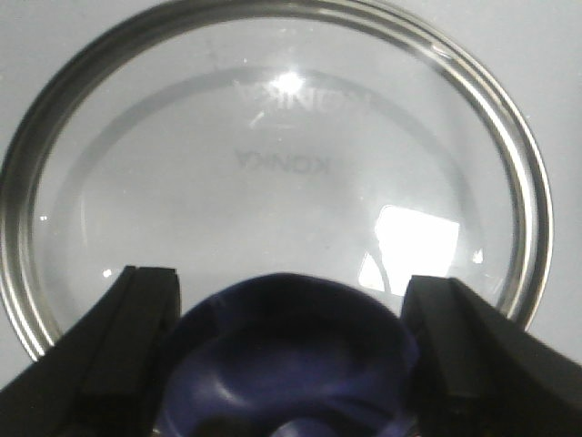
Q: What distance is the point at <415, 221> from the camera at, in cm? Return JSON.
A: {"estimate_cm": 17.4}
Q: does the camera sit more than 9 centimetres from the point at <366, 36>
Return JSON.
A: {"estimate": true}
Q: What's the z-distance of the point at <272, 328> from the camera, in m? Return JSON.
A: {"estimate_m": 0.095}
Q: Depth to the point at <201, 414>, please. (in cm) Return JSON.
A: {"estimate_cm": 9.4}
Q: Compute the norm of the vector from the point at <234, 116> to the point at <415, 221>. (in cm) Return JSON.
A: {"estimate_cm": 8.0}
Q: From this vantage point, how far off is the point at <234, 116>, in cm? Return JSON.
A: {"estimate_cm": 15.9}
